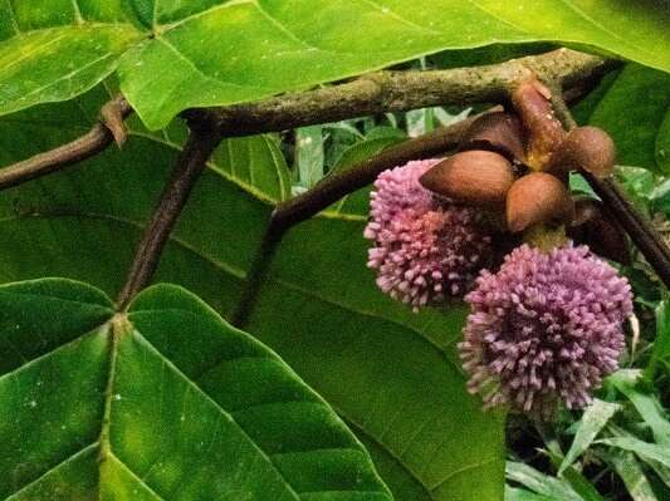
how far away is the cluster of brown fruit at (531, 171) from the camera in this shot
Answer in inches.
Around 16.4 inches.
Estimate how far from the lens the leaf stem at (331, 196) is. Answer in inches.
Around 18.8 inches.
depth from camera for the thick branch at (399, 94)
Answer in inches.
Around 17.2 inches.
